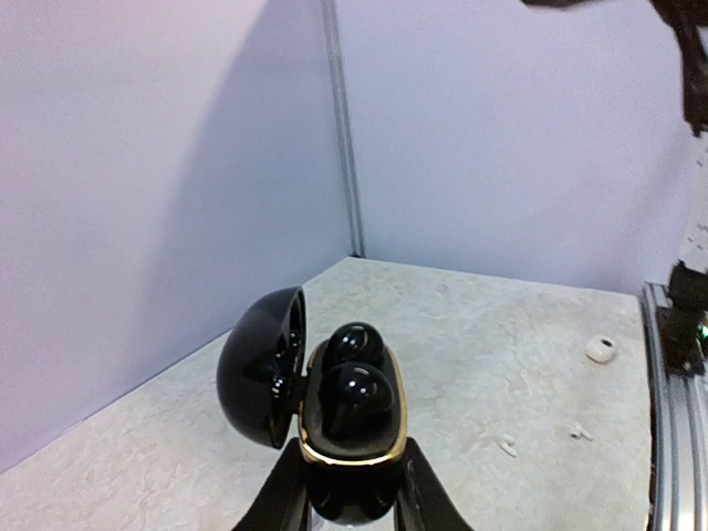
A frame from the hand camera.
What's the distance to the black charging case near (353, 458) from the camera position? Around 6.2 centimeters
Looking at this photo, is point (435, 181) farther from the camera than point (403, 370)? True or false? True
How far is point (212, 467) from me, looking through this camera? Around 38.2 centimeters
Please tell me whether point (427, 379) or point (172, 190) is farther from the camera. Point (172, 190)
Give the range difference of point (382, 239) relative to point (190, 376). Around 44.4 centimeters
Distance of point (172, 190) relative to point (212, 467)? Around 43.7 centimeters
